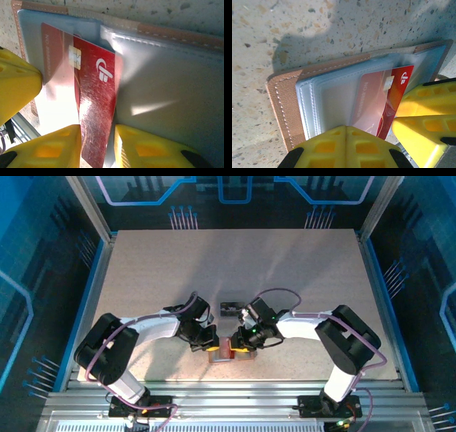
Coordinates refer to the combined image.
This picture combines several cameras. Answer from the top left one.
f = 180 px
1. in the cam frame, jaws up or down toward the red credit card @ (99,89)
Up.
